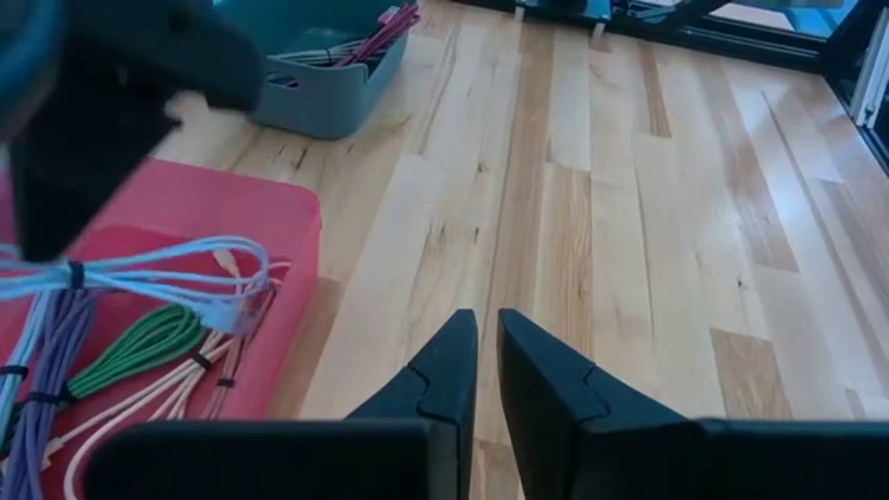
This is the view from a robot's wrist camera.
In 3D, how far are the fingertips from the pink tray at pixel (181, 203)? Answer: The gap is 10.8 inches.
